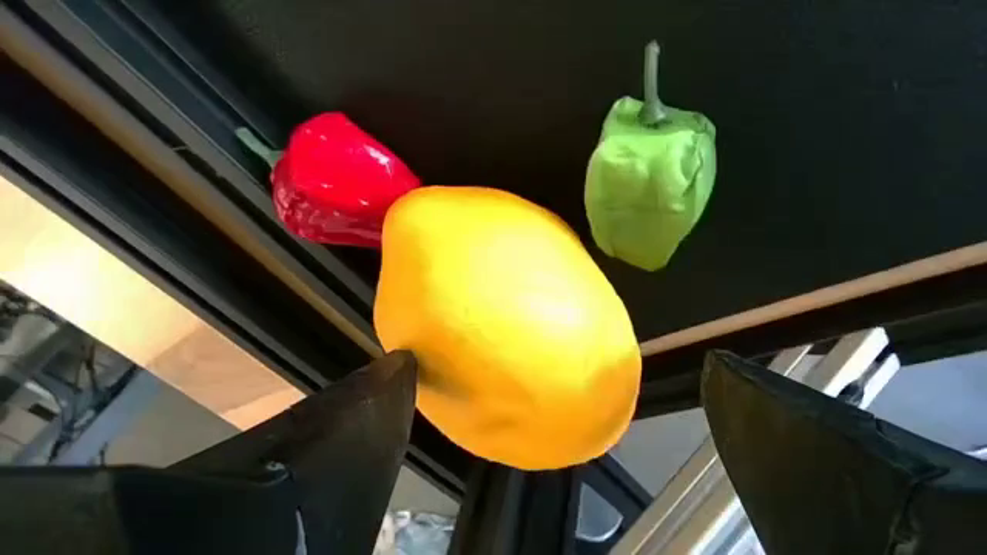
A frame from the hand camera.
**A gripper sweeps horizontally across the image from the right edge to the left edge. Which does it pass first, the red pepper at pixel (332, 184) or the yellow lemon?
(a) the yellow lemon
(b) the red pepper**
(a)

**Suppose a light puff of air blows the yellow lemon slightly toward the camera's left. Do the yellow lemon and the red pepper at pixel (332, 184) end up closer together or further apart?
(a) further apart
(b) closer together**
(b)

